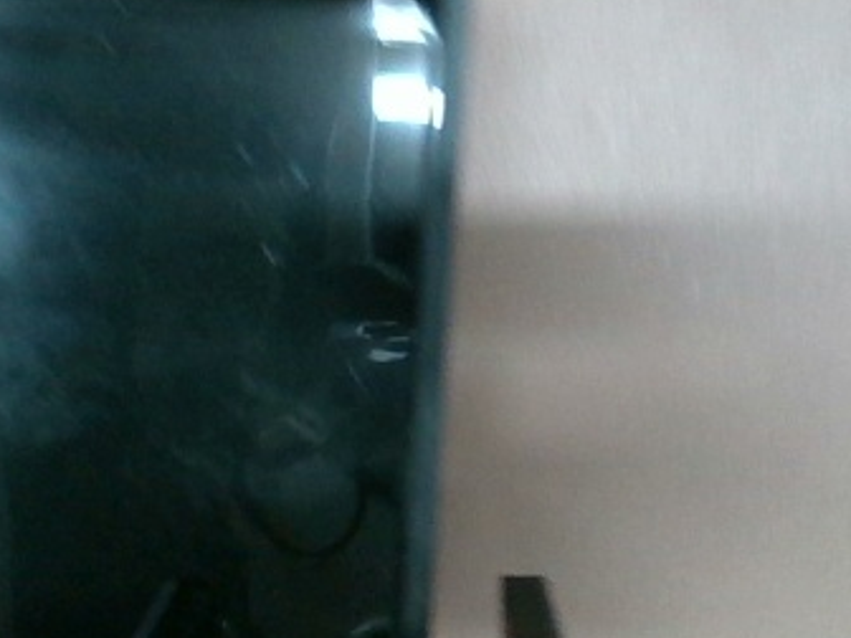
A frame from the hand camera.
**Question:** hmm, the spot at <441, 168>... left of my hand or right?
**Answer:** right

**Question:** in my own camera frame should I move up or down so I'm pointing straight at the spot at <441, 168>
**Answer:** up

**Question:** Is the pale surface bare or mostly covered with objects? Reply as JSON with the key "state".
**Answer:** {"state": "mostly bare"}

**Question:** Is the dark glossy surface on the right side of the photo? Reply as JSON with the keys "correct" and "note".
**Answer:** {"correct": false, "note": "The dark glossy surface is on the left side of the photo."}

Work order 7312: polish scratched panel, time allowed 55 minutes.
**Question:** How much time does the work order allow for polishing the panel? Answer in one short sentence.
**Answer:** The work order allows 55 minutes.

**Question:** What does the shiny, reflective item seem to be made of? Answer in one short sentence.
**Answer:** It seems to be made of smooth plastic or glass.

